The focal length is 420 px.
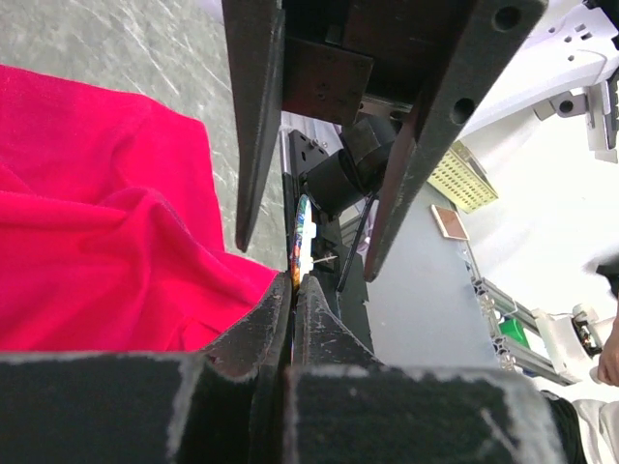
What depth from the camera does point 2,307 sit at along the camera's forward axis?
201 mm

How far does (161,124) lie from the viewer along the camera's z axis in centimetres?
37.5

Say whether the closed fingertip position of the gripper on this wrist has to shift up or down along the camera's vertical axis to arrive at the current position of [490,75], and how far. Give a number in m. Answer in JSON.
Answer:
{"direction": "up", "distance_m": 0.072}

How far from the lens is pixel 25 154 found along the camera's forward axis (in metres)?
0.271

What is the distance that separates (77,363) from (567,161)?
4.916 ft

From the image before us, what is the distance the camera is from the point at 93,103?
13.05 inches

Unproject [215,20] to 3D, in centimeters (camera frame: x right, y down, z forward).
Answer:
(-12.4, -27.9, 55.1)

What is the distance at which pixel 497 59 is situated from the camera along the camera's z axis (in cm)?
13.7

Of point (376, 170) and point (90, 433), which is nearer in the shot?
point (90, 433)

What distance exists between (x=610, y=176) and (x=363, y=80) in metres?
1.551

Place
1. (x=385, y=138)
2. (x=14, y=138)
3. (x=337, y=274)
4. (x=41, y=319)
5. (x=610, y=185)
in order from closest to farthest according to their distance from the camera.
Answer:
(x=41, y=319), (x=14, y=138), (x=385, y=138), (x=337, y=274), (x=610, y=185)

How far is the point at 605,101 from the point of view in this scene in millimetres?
596

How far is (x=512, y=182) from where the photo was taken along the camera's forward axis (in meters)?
1.320

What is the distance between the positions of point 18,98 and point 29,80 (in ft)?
0.066

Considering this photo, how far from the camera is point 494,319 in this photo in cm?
80.9

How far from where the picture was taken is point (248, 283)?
0.274 m

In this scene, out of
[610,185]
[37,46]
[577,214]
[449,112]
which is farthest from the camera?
[577,214]

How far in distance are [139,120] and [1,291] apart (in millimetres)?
191

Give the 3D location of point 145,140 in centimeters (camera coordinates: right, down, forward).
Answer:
(-13.6, -7.6, 34.8)

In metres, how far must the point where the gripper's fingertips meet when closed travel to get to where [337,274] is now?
0.317

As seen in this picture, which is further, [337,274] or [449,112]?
[337,274]

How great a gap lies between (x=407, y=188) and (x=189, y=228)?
22.4 cm

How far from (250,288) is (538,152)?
1209 millimetres

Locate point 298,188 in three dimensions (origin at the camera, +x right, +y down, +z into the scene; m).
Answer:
(-0.013, -0.050, 0.490)

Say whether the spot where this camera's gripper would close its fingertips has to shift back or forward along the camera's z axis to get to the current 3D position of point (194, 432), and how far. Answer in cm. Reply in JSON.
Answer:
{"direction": "back", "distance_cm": 11.4}

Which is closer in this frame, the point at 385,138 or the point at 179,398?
the point at 179,398

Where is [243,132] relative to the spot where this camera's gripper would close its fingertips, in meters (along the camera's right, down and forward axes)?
(-0.022, -0.056, 0.012)
